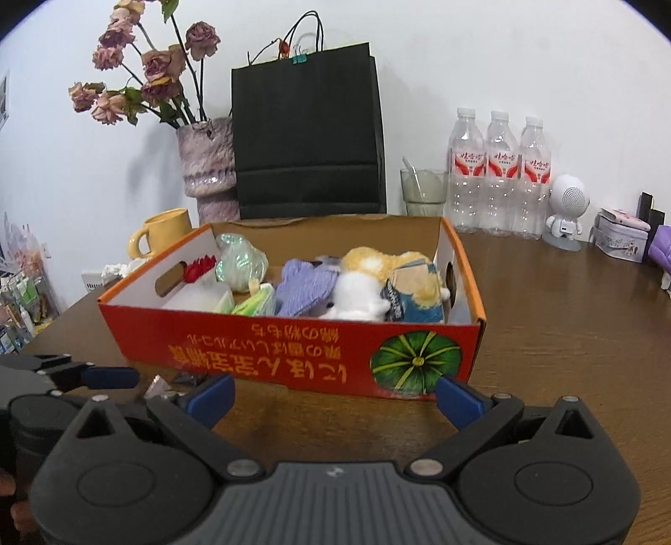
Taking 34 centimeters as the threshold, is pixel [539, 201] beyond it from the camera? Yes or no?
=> Yes
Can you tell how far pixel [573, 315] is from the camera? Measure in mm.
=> 282 millimeters, roughly.
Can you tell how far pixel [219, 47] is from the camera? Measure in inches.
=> I'd estimate 18.8 inches.
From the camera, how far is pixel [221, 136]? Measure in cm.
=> Around 49.9 centimeters.
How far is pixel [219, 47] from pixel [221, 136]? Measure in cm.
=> Roughly 25.0 centimeters in a straight line.
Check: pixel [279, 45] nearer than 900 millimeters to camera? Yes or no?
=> Yes
